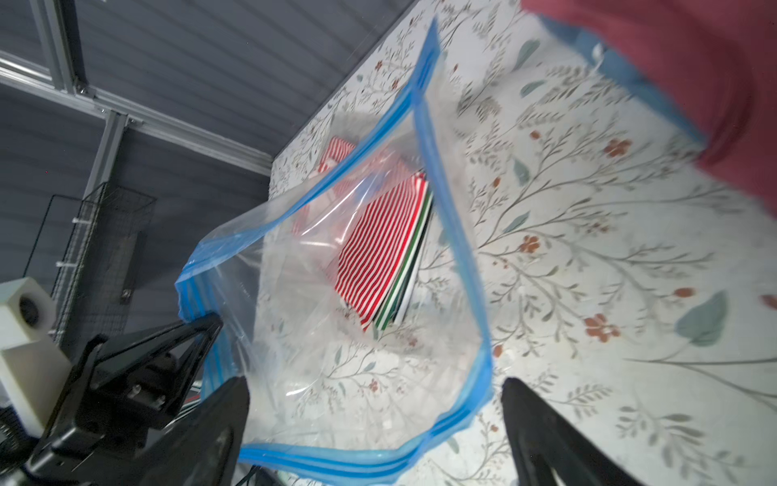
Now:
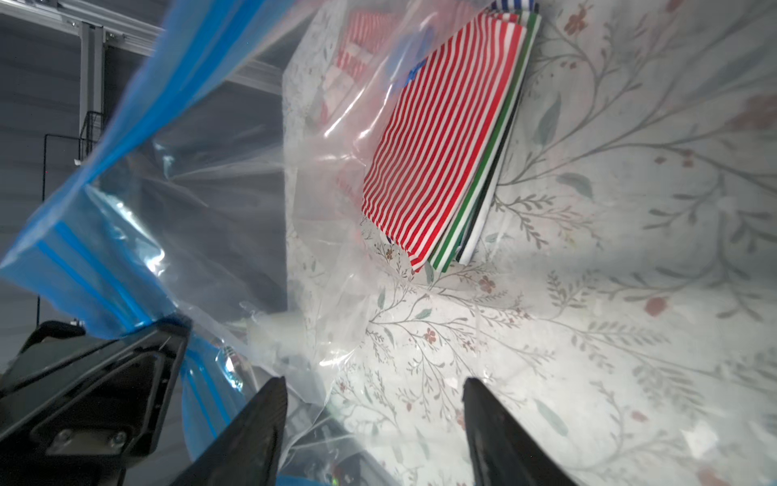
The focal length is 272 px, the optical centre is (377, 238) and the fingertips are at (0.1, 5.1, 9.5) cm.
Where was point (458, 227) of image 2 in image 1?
[392, 297]
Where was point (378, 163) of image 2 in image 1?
[345, 249]
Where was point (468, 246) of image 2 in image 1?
[400, 311]
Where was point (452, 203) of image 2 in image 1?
[389, 280]
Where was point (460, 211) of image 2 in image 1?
[394, 286]
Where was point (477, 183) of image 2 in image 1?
[404, 267]
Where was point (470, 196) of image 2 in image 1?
[400, 275]
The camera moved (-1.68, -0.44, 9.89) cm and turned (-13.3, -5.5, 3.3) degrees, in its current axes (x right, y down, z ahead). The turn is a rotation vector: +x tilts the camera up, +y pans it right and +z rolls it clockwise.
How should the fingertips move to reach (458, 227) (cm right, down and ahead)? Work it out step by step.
In image 1: (392, 297)
Lens distortion: small
With the camera's turn undone = (392, 297) rotated by (13.3, 5.5, -3.3) degrees = (419, 232)
Shift in x = 419 - 458 = -39 px
Pixels from centre = 419 - 377 = 42 px
Depth = (focal length * move right - pixels from centre * move ahead) / shift = (272 * (-1.68) - 42 * 9.89) / (-39) = (-456.96 - 415.38) / (-39) = -872.34 / (-39) = 22.4 cm
Right of the camera = (x - centre x) * depth / focal length = (458 - 377) * 22.4 / 272 = 6.7 cm
Down from the camera = (y - centre y) * depth / focal length = (227 - 238) * 22.4 / 272 = -0.9 cm
Offset = (right, down, depth) - fingertips = (6.7, -0.9, 22.4) - (0.1, 5.1, 9.5) = (6.6, -6.0, 12.9) cm
If I closed now, would that point be between the fingertips? no
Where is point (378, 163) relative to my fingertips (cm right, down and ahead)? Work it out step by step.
In image 1: (345, 249)
Lens distortion: small, but non-square pixels can throw off triangulation
Estimated depth: about 31.7 cm
Right of the camera: about 0.2 cm
Down from the camera: about -8.1 cm
Offset = (right, down, depth) - fingertips = (0.2, -8.1, 31.7) - (0.1, 5.1, 9.5) = (0.1, -13.2, 22.2) cm
If I closed now, would that point be between the fingertips? no
